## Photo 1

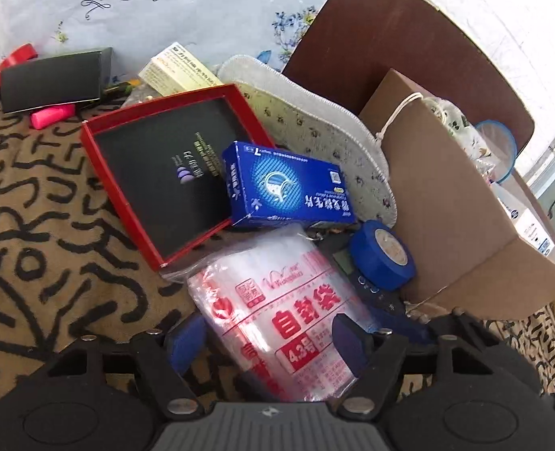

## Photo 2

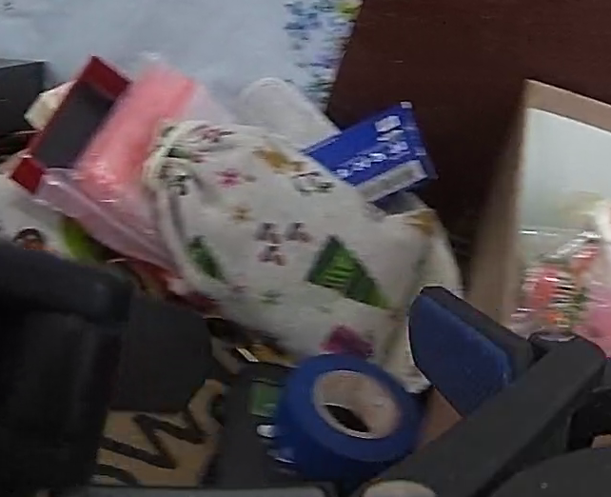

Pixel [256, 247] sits 12.0 inches from the camera.
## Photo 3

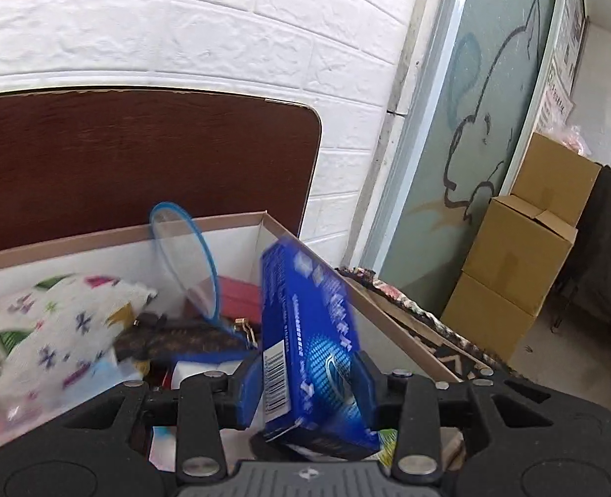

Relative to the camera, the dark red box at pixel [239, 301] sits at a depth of 11.8 inches.
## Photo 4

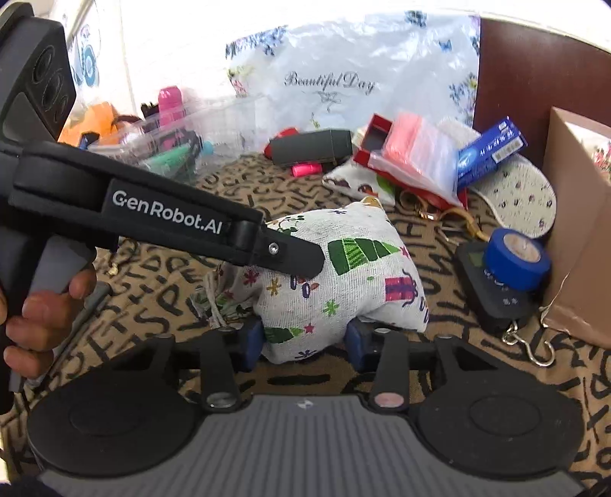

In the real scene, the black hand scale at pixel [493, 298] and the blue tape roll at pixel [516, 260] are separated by 1.3 inches, point to point.
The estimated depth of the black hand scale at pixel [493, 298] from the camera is 6.7 inches.
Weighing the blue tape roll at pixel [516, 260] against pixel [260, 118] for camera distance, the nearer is the blue tape roll at pixel [516, 260].
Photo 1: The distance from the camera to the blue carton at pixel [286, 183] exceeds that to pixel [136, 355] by 5.2 inches.
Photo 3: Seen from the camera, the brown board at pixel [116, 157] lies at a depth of 10.3 inches.
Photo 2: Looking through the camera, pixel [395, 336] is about 13.0 inches away.
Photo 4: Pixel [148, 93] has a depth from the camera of 27.7 inches.
